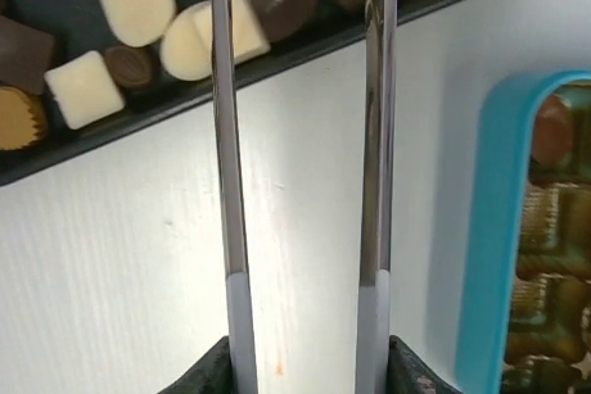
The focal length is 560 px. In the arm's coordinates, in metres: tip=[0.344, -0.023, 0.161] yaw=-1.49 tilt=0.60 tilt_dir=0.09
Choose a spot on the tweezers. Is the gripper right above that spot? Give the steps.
Tweezers: at (371, 343)
Going straight down, the gripper lands at: (314, 231)
Error right in the picture ≈ 0.013 m
Error up in the picture ≈ 0.012 m (measured parallel to the ground, though from here the point appears below the landing spot)
Picture right, in the arm's axes = (cos(yaw), sin(yaw)) = (cos(-1.49), sin(-1.49)) = (0.081, -0.997)
Picture up, in the arm's axes = (-sin(yaw), cos(yaw)) = (0.997, 0.081)
Move = error right × picture right + error up × picture up = 0.013 × (0.081, -0.997) + 0.012 × (0.997, 0.081) = (0.013, -0.012) m
Goal = tip + move = (0.344, -0.023) + (0.013, -0.012) = (0.357, -0.035) m
Distance to move = √(0.013² + (-0.012)²) = 0.018 m
Lined up (within 0.02 m)? 0.018 < 0.02, so yes
